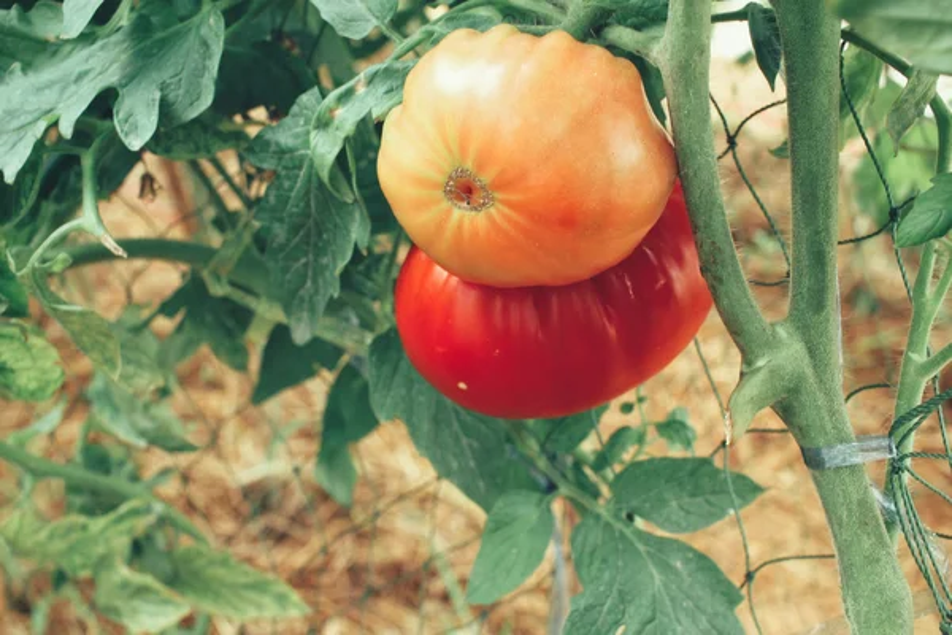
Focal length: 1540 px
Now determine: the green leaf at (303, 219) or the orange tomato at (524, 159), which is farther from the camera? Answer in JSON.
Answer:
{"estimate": "green leaf"}
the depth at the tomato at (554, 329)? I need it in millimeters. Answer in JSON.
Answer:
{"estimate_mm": 524}
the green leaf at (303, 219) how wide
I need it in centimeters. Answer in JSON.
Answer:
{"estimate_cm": 3.7}
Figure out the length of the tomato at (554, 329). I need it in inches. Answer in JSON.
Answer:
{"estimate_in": 4.2}
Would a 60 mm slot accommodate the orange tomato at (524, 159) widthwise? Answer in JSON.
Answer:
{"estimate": false}
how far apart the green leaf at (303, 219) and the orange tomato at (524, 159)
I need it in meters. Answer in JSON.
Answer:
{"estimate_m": 0.135}
